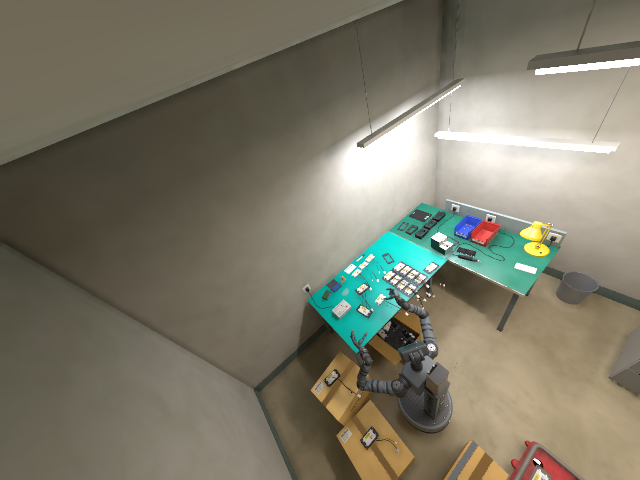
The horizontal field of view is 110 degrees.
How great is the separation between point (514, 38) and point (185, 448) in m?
3.407

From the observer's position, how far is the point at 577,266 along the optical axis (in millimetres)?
2293

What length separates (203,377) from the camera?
1.742m

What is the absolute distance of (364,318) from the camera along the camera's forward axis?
6.729 feet

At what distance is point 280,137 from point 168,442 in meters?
1.793

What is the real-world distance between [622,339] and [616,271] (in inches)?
23.61

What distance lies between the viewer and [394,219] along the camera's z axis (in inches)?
110.16

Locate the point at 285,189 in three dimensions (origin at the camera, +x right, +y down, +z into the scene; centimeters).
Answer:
(-26.6, -39.0, 173.6)

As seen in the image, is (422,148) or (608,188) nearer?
(608,188)

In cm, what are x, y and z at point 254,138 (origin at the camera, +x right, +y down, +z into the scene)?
(-42.4, -65.7, 145.5)

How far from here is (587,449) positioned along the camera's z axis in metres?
1.633

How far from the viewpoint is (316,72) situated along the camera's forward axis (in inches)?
59.70

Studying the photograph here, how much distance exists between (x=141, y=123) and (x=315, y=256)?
1584mm

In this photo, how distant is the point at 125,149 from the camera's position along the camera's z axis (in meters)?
1.121

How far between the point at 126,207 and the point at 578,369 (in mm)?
3601

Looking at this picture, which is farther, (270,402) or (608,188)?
(270,402)

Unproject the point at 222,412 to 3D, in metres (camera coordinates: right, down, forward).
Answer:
(-0.714, 1.263, 1.646)

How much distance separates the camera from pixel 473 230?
2.288 metres

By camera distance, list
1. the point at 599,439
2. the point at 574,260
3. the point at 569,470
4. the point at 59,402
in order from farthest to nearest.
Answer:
the point at 574,260 > the point at 599,439 > the point at 569,470 > the point at 59,402

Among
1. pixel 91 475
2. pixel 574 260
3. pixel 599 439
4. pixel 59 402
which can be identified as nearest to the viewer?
pixel 91 475

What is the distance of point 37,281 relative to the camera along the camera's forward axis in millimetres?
1031

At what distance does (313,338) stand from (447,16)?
346.3 cm

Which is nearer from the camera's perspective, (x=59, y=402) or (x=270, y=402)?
(x=59, y=402)
